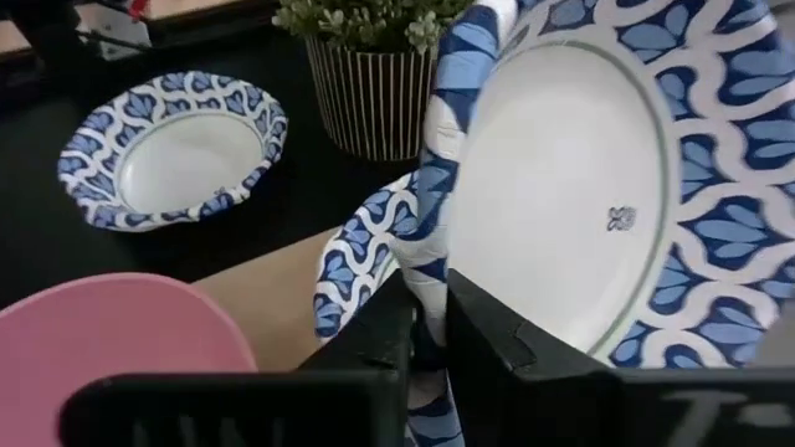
- Gripper-to-pink bowl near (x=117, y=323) alignment offset, please.
(1) 143mm to the left, 56mm up
(2) 143mm to the left, 56mm down
(3) 143mm to the right, 56mm down
(4) 143mm to the right, 56mm up
- 2
- If we only count the gripper's forward direction, how far is the pink bowl from the fingertips?
(1) 124mm
(2) 67mm
(3) 230mm
(4) 36mm
- 2
